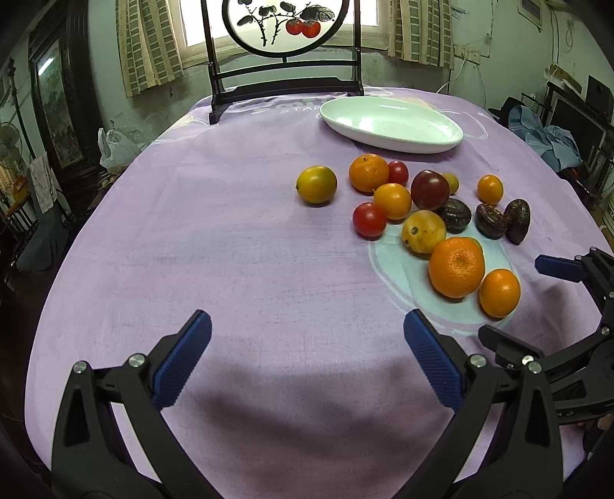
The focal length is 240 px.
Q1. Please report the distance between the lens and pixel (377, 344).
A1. Estimated at 13.7 centimetres.

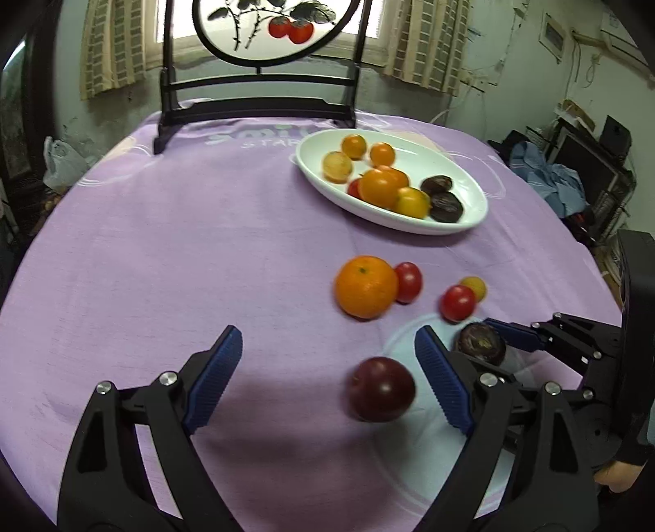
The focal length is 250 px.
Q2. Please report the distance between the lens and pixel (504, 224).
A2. Estimated at 28.3 centimetres.

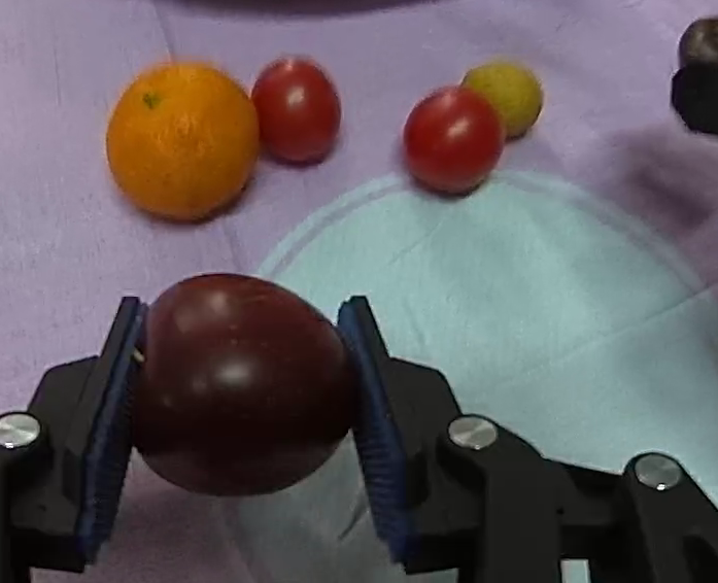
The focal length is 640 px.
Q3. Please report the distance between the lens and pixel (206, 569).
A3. Estimated at 13.4 centimetres.

